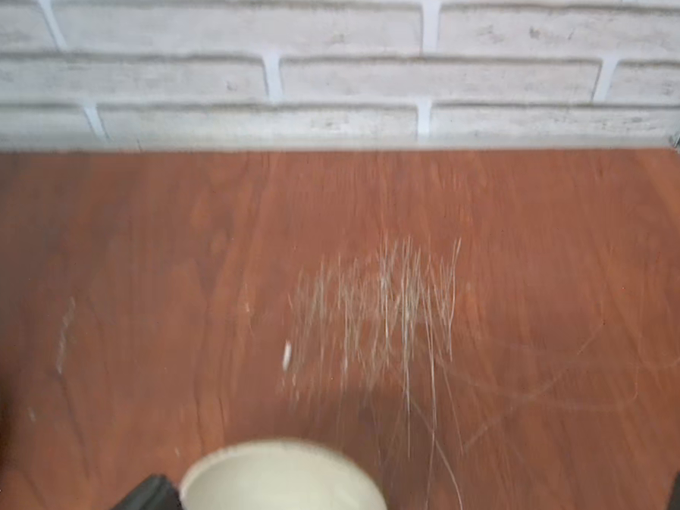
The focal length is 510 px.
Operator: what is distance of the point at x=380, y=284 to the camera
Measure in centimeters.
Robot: 35.1
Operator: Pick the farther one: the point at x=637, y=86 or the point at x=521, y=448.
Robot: point at x=637, y=86
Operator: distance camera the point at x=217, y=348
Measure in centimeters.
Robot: 33.6
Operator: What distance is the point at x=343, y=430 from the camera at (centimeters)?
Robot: 29.2
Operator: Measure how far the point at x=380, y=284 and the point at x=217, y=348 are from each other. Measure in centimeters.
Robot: 10.8
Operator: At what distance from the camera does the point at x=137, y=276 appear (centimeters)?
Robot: 38.0
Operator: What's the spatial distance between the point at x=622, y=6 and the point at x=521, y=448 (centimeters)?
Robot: 35.1
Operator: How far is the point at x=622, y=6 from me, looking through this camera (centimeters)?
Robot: 39.1
